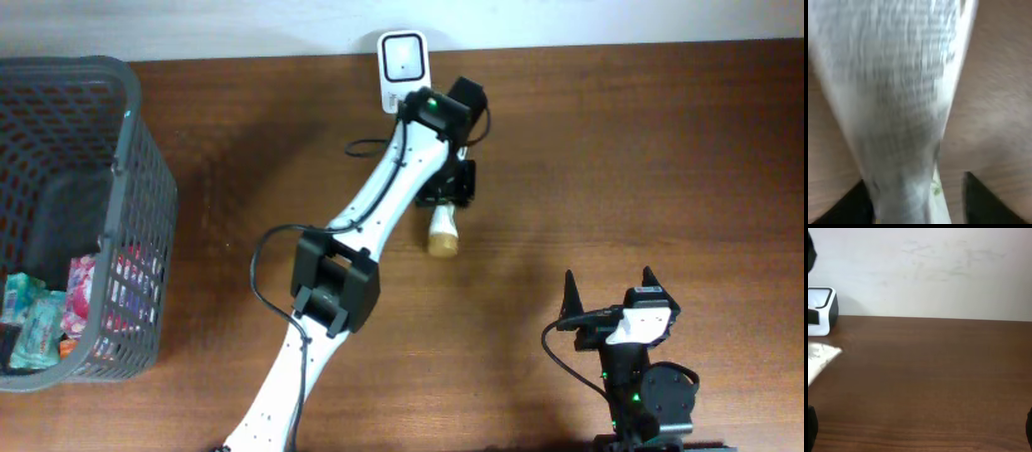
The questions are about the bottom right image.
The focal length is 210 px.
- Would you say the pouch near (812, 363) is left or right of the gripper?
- left
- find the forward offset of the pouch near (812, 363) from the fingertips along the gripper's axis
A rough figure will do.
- 0.24 meters
